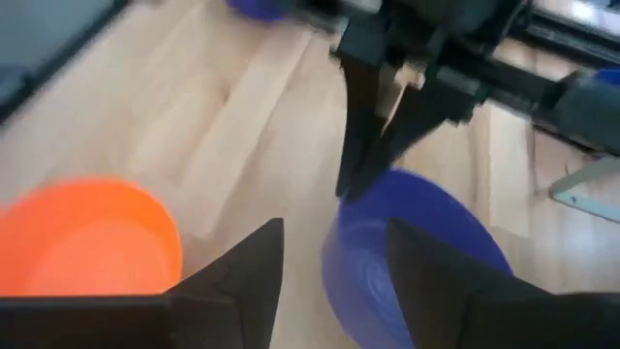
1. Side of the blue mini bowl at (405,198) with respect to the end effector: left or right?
right
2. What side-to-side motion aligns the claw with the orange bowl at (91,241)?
0.167 metres to the left
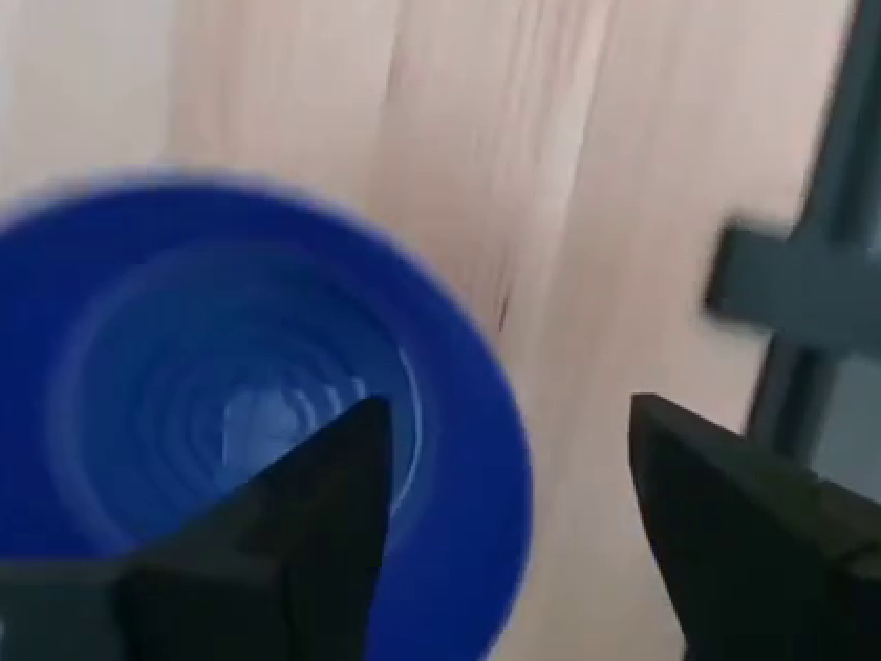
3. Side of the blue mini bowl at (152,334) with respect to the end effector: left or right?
left
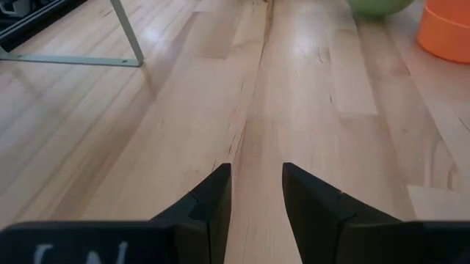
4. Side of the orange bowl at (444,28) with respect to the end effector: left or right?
right
